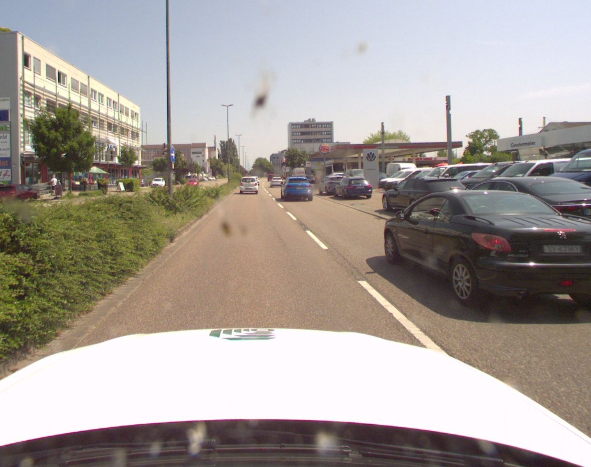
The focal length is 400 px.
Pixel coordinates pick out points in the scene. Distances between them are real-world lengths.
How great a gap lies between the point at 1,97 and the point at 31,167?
256 inches

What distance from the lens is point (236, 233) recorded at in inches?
442

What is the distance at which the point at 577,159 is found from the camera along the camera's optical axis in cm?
1632

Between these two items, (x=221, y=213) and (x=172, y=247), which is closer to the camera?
(x=172, y=247)

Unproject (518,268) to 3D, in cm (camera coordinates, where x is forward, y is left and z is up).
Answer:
(437, -215, -30)

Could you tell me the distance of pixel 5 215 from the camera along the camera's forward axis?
3.05 metres

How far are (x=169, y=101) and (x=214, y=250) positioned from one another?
24.3 feet

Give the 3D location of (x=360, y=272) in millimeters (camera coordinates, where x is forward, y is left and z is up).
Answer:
(6894, -1013, -605)

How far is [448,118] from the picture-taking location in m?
33.2

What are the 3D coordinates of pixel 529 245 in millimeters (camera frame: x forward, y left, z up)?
(4395, -2272, -82)

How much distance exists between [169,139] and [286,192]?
12.2 metres

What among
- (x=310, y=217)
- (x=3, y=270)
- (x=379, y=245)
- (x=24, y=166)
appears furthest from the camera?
(x=24, y=166)

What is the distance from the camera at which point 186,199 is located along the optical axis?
14215 millimetres

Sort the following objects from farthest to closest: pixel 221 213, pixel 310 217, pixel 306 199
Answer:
pixel 306 199, pixel 221 213, pixel 310 217

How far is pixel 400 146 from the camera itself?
6196 centimetres

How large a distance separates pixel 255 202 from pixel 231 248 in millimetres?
15738

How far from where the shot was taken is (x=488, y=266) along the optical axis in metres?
4.88

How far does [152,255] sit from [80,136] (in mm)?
25954

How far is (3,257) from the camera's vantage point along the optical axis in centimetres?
281

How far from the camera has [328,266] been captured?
23.8 feet

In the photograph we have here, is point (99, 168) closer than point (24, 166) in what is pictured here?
No

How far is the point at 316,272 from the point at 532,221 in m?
3.17

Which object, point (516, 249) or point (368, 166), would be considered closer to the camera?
point (516, 249)
